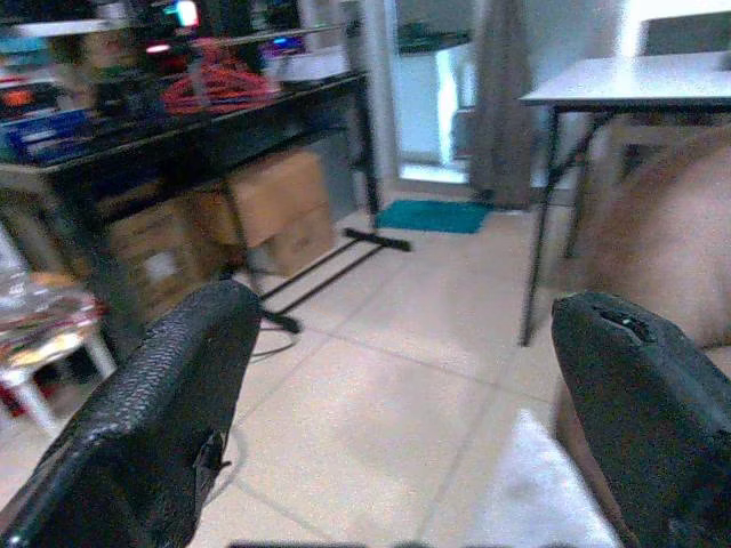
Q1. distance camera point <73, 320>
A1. 1193 mm

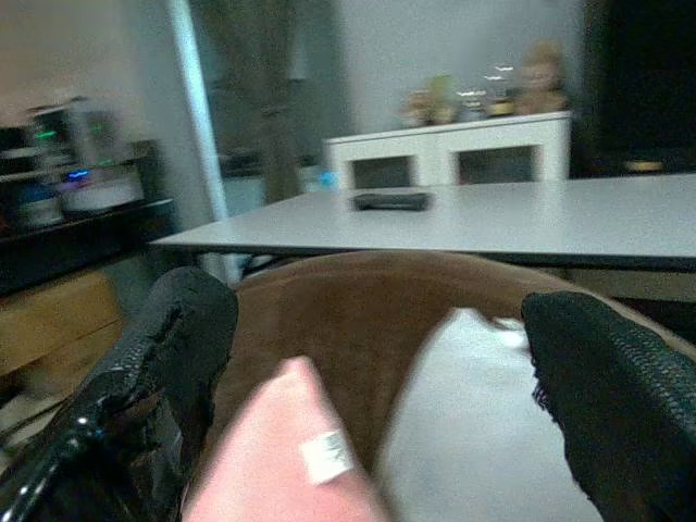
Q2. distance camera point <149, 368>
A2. 66 mm

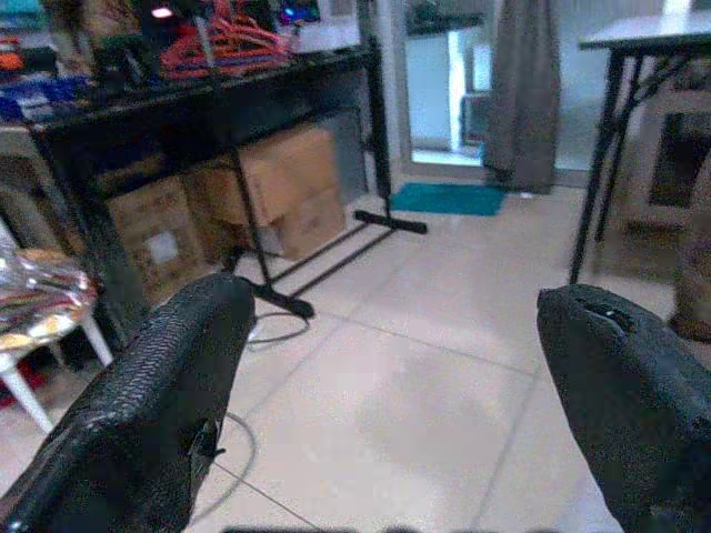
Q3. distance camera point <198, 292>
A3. 87 mm

